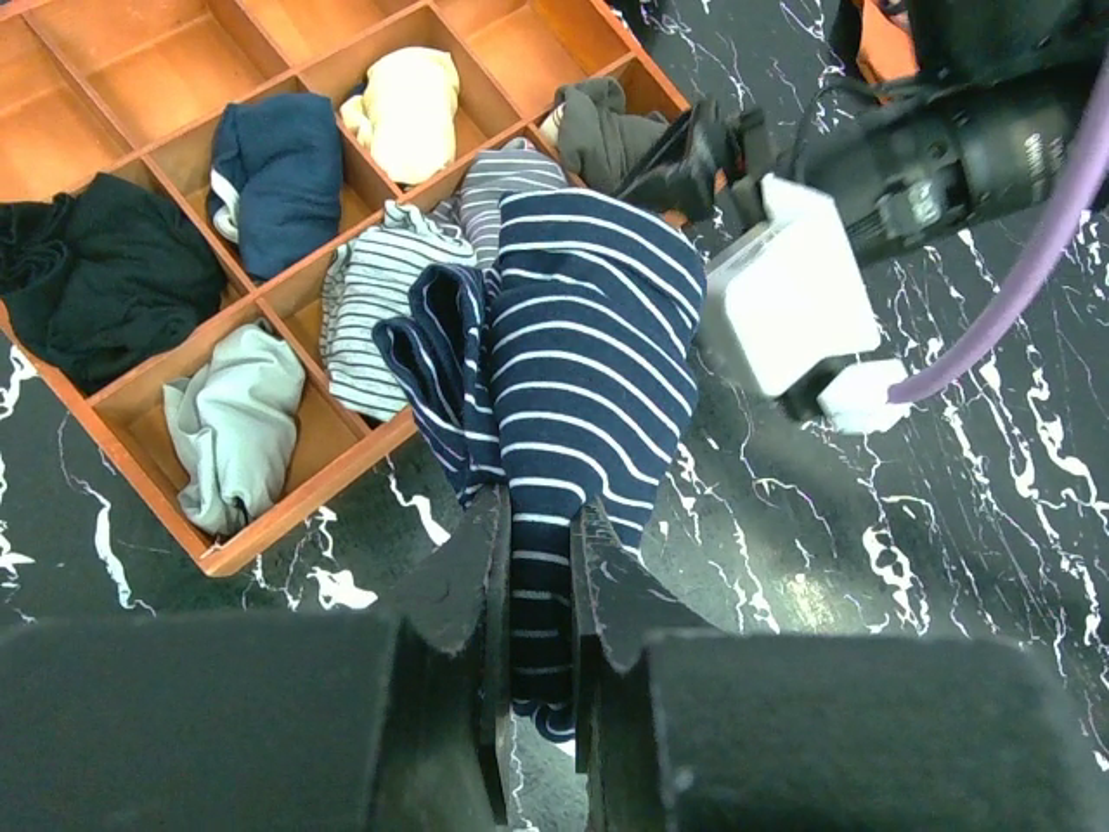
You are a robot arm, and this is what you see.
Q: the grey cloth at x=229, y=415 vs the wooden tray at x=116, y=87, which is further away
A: the wooden tray
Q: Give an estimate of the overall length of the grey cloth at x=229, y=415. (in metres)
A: 0.084 metres
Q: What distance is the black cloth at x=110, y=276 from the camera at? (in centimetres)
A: 28.6 centimetres
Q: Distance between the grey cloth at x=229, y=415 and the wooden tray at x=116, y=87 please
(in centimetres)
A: 20.3 centimetres
